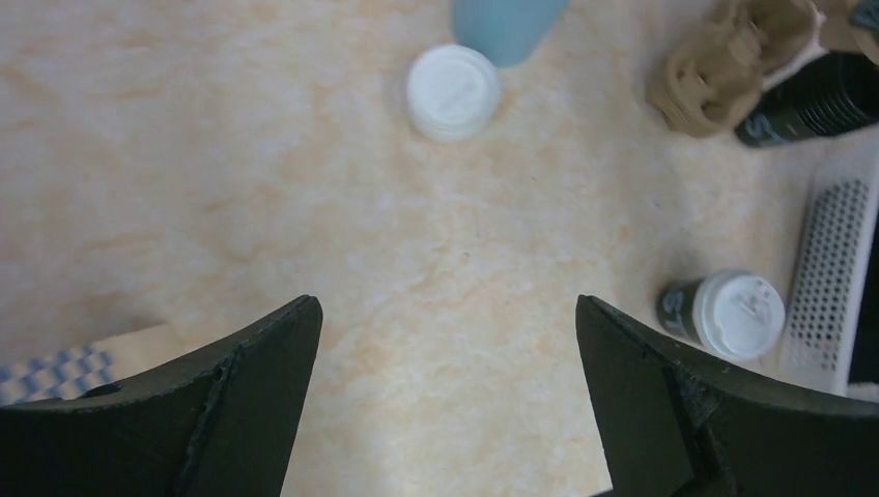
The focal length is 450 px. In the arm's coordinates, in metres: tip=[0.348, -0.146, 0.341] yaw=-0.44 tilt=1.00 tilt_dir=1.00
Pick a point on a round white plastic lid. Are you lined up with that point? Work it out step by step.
Round white plastic lid: pixel (740, 304)
Spot straight below the gripper: (388, 304)
Error right in the picture ≈ 0.331 m
Error up in the picture ≈ -0.001 m
Picture right, in the arm's axes = (cos(yaw), sin(yaw)) = (cos(-0.44), sin(-0.44)) = (0.905, -0.426)
Picture up, in the arm's axes = (-sin(yaw), cos(yaw)) = (0.426, 0.905)
Move = error right × picture right + error up × picture up = 0.331 × (0.905, -0.426) + (-0.001) × (0.426, 0.905) = (0.299, -0.142) m
New position = tip + move = (0.348, -0.146) + (0.299, -0.142) = (0.647, -0.288) m
Length of the move = √(0.299² + (-0.142)²) = 0.331 m
Lined up (within 0.02 m)? 0.331 ≥ 0.02, so no
